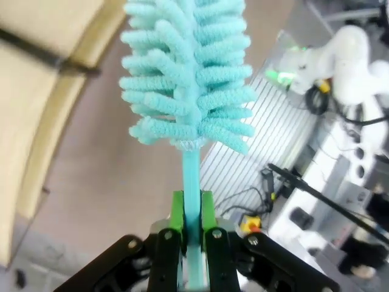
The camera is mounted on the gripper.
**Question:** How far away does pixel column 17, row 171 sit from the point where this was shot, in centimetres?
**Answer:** Somewhere near 24.3 centimetres.

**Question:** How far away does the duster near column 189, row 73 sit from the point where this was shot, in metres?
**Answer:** Roughly 0.096 metres from the viewpoint.

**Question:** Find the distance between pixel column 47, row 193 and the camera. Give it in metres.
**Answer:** Roughly 0.582 metres.

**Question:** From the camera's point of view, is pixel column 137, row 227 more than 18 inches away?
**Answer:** yes

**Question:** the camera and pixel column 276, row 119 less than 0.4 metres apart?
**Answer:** no

